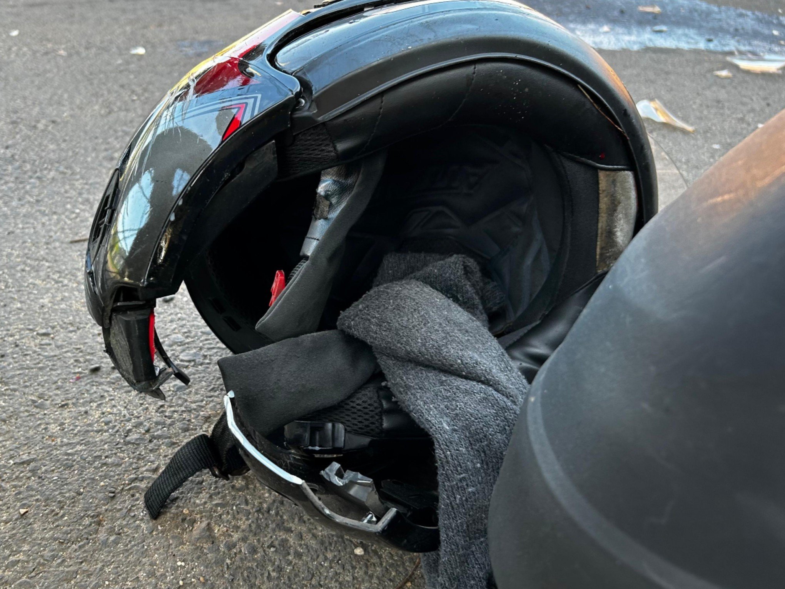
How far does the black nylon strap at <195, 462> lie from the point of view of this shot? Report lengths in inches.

20.0 inches.

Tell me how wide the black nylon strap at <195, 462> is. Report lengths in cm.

2.5 centimeters.

